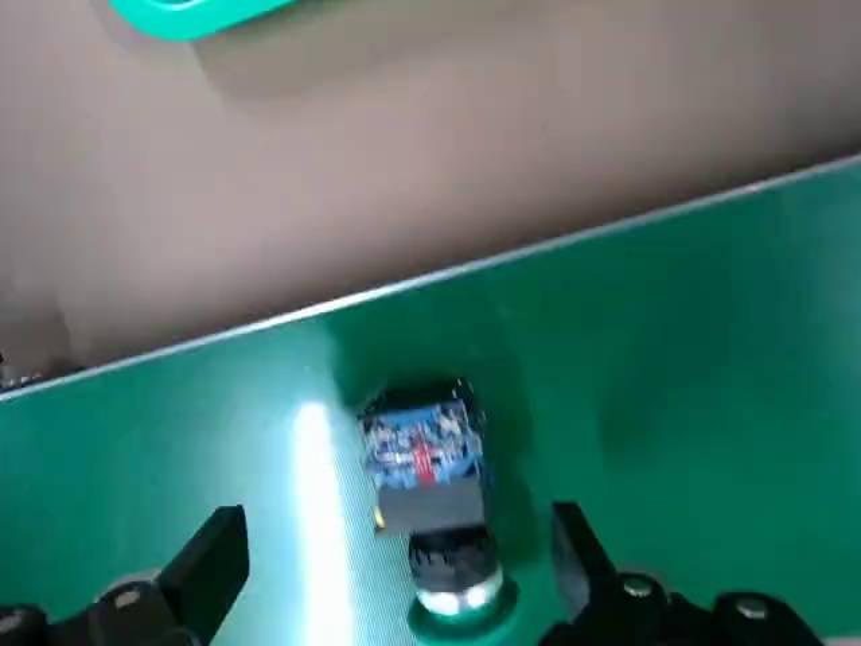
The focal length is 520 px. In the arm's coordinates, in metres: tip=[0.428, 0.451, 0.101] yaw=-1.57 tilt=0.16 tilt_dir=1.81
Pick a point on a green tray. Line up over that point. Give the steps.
Green tray: at (193, 19)
Spot straight below the gripper: (404, 505)
Gap right in the picture ≈ -0.095 m
Gap up in the picture ≈ 0.167 m
Picture right, in the arm's axes = (cos(yaw), sin(yaw)) = (cos(-1.57), sin(-1.57)) = (0.001, -1.000)
Picture up, in the arm's axes = (-sin(yaw), cos(yaw)) = (1.000, 0.001)
Move = gap right · picture right + gap up · picture up = -0.095 · (0.001, -1.000) + 0.167 · (1.000, 0.001) = (0.167, 0.095) m
New position = tip + move = (0.428, 0.451) + (0.167, 0.095) = (0.595, 0.546) m
Distance to move = √(0.167² + 0.095²) = 0.192 m
Already lined up (within 0.02 m)? 0.192 ≥ 0.02, so no
